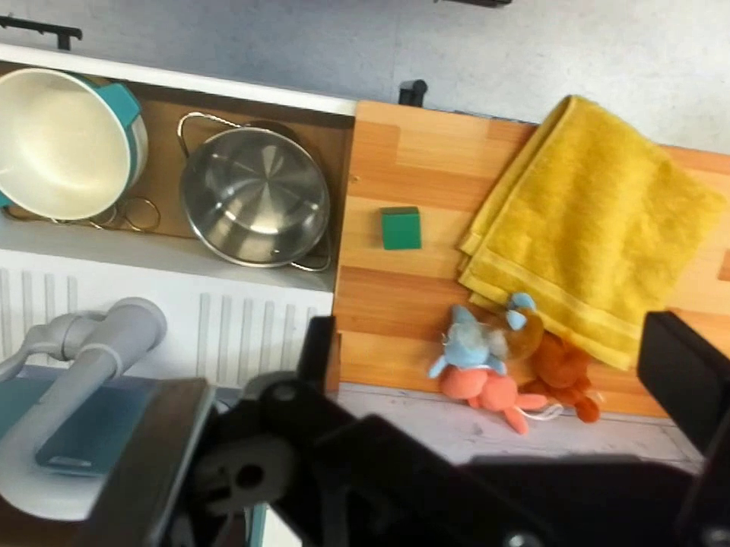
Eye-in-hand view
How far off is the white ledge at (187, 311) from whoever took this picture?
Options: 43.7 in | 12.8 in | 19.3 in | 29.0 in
19.3 in
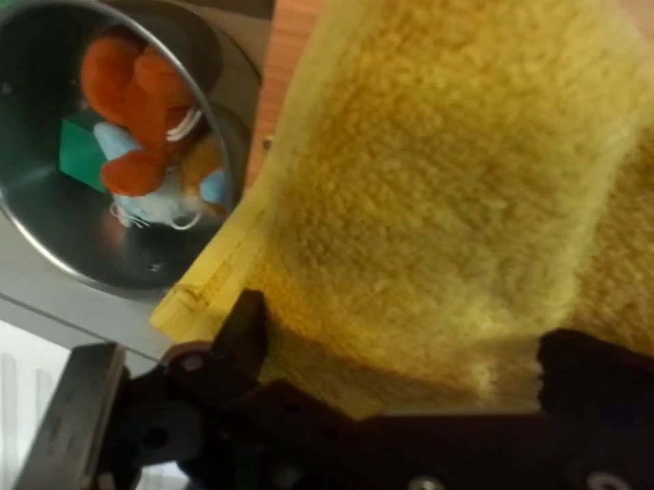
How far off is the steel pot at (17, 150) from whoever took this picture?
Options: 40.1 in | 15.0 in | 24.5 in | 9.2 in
9.2 in
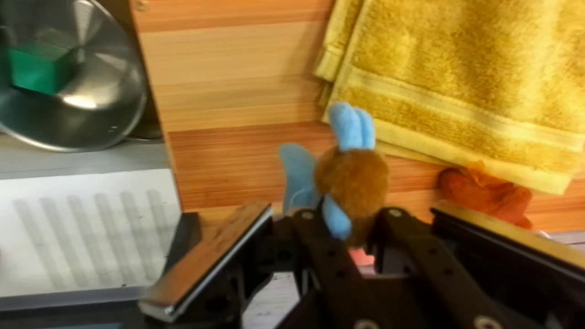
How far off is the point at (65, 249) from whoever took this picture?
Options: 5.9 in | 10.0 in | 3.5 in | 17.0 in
10.0 in
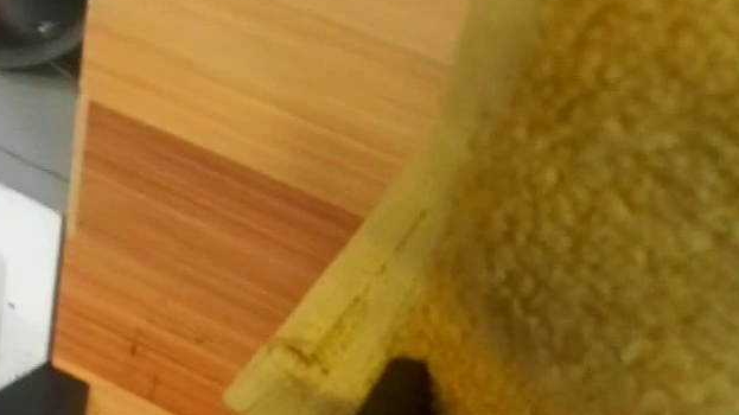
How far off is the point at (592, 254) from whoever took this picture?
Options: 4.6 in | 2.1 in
4.6 in
